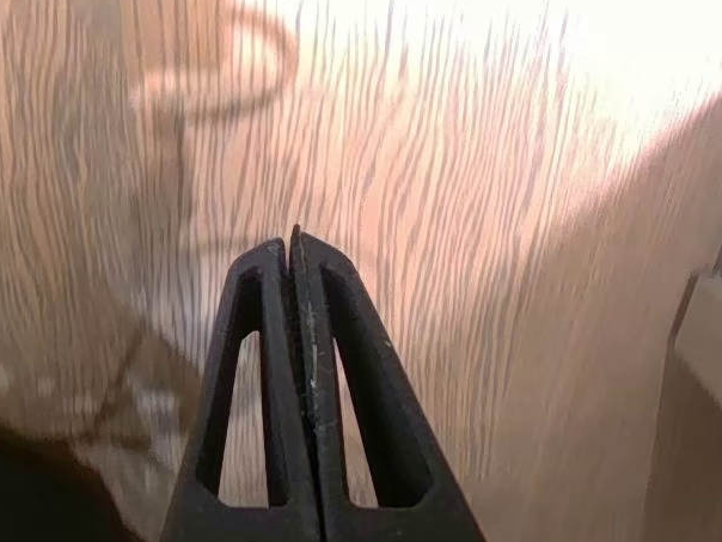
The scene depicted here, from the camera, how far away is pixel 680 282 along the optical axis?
556 mm

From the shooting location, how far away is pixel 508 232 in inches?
20.13

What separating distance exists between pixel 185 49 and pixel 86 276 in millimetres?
161

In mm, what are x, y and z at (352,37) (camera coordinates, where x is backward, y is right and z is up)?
(-433, -8, 130)

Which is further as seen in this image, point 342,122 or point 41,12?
point 342,122

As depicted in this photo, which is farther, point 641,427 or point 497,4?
point 641,427

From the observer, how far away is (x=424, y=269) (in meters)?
0.514

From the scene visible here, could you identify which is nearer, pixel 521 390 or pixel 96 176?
pixel 96 176

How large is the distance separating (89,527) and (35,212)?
232mm

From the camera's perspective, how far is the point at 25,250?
0.462 m

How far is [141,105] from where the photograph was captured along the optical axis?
0.430 metres

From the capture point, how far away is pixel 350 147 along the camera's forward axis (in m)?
0.464

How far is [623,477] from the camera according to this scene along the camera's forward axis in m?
0.644

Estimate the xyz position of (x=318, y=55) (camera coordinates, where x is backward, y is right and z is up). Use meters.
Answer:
(-0.434, -0.027, 0.121)

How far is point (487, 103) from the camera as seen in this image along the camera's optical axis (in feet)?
1.528

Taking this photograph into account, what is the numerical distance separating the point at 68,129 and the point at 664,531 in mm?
576

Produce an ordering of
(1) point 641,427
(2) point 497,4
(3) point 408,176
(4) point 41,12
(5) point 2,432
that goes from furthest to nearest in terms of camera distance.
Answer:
(1) point 641,427 → (5) point 2,432 → (3) point 408,176 → (2) point 497,4 → (4) point 41,12

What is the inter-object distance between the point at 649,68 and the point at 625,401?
9.84 inches

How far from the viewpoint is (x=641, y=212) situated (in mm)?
521

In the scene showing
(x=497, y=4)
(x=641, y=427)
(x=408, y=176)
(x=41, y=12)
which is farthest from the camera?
(x=641, y=427)

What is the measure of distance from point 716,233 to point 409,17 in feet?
0.840

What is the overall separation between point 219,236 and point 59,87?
0.131m

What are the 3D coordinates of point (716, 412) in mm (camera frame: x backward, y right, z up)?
(-623, 260, -106)
